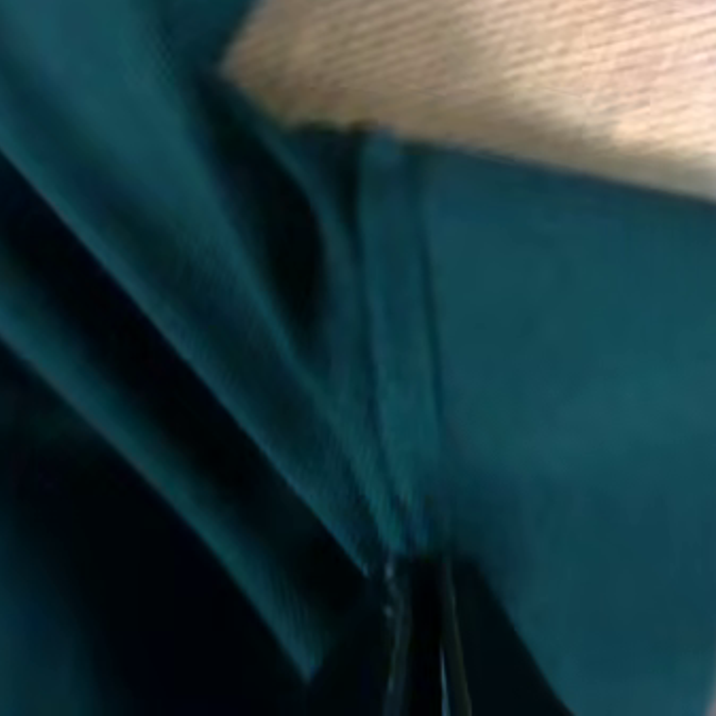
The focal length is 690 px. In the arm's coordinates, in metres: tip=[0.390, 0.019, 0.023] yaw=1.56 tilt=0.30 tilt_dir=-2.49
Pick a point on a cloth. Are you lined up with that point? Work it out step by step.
Cloth: pixel (207, 355)
Spot straight below the gripper: (463, 515)
Offset right in the picture ~ -0.047 m
Offset up in the picture ~ 0.024 m
Picture right, in the arm's axes = (cos(yaw), sin(yaw)) = (cos(1.56), sin(1.56)) = (0.011, 1.000)
Picture up, in the arm's axes = (-sin(yaw), cos(yaw)) = (-1.000, 0.011)
Move = offset right * picture right + offset up * picture up = -0.047 * (0.011, 1.000) + 0.024 * (-1.000, 0.011) = (-0.025, -0.047) m
Target = tip + move = (0.390, 0.019) + (-0.025, -0.047) = (0.365, -0.028) m
Length of the move = sqrt((-0.025)**2 + (-0.047)**2) = 0.053 m
Lined up (within 0.02 m)? 0.053 >= 0.02, so no
